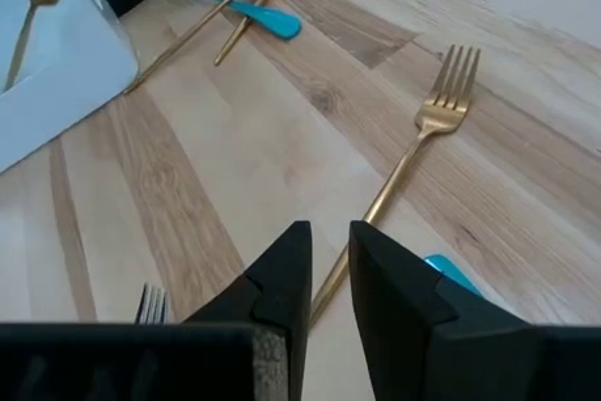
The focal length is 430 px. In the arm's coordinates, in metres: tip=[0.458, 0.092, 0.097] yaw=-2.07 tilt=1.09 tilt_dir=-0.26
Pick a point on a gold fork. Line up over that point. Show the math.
Gold fork: at (428, 126)
Where the gripper would land: (408, 340)
Offset right in the image ≈ 0.031 m
Offset up in the image ≈ 0.107 m
Image right, in the arm's axes = (cos(yaw), sin(yaw)) = (cos(-2.07), sin(-2.07)) = (-0.479, -0.878)
Image up, in the arm's axes = (-sin(yaw), cos(yaw)) = (0.878, -0.479)
Move = offset right × image right + offset up × image up = 0.031 × (-0.479, -0.878) + 0.107 × (0.878, -0.479) = (0.079, -0.078) m
New position = tip + move = (0.458, 0.092) + (0.079, -0.078) = (0.537, 0.014) m
Length of the move = √(0.079² + (-0.078)²) = 0.111 m
Lined up already (within 0.02 m)? 0.111 ≥ 0.02, so no
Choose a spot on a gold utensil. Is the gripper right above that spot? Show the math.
Gold utensil: at (21, 36)
Where the gripper would land: (408, 340)
Offset right in the image ≈ -0.309 m
Offset up in the image ≈ 0.302 m
Image right, in the arm's axes = (cos(yaw), sin(yaw)) = (cos(-2.07), sin(-2.07)) = (-0.479, -0.878)
Image up, in the arm's axes = (-sin(yaw), cos(yaw)) = (0.878, -0.479)
Move = offset right × image right + offset up × image up = -0.309 × (-0.479, -0.878) + 0.302 × (0.878, -0.479) = (0.413, 0.127) m
New position = tip + move = (0.458, 0.092) + (0.413, 0.127) = (0.871, 0.219) m
Length of the move = √(0.413² + 0.127²) = 0.432 m
Lined up (within 0.02 m)? 0.432 ≥ 0.02, so no
